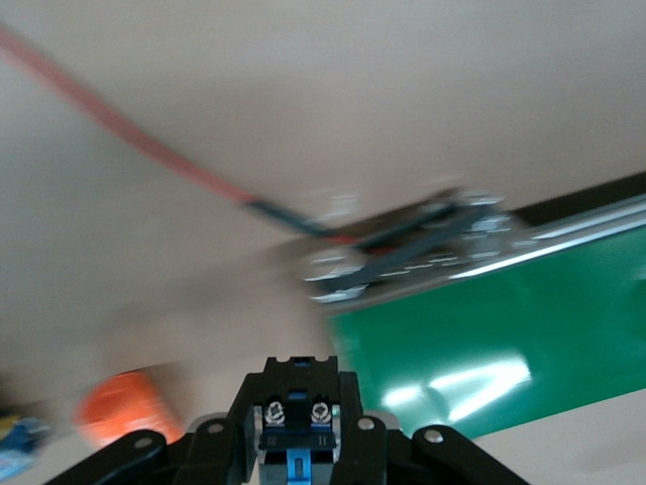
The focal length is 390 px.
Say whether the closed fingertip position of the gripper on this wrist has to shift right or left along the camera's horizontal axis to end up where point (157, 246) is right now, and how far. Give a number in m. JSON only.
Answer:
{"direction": "left", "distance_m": 0.102}

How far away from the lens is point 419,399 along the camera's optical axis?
26.7 centimetres

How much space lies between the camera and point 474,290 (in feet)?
0.756

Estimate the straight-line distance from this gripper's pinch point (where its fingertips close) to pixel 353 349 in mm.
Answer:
81

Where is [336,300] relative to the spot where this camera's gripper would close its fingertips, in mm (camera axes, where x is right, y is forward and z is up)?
(16, 58, 32)

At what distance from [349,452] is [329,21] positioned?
21.1 centimetres

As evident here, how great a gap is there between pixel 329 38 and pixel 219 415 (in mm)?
198

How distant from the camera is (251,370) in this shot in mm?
323

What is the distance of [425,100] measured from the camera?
24.2 centimetres

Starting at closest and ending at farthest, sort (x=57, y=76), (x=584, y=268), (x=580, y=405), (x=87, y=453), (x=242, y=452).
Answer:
(x=242, y=452) → (x=57, y=76) → (x=584, y=268) → (x=580, y=405) → (x=87, y=453)

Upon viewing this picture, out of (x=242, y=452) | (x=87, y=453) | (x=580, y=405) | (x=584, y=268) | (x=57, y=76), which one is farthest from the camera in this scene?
(x=87, y=453)

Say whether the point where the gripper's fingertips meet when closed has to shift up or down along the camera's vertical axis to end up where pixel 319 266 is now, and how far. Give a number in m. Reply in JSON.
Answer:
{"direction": "up", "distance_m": 0.051}

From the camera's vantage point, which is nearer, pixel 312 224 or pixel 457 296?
pixel 457 296

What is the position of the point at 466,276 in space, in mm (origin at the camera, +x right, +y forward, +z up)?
(79, 220, -17)

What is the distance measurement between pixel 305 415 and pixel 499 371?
187 mm

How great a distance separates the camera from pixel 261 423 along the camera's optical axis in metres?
0.130

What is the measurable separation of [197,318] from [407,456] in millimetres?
218

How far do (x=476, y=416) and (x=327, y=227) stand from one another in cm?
17.3

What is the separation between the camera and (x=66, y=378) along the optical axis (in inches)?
11.84

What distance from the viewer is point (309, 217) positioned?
10.49 inches

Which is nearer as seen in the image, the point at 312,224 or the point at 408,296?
the point at 408,296

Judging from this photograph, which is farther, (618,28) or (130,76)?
(618,28)

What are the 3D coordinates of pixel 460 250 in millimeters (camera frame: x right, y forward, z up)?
(81, 234, -2)

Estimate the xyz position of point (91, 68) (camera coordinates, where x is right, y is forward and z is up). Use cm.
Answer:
(-12.6, 20.9, 9.6)

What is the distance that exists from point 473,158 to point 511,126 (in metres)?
0.031

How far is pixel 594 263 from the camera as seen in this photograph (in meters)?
0.232

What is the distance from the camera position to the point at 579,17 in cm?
23.3
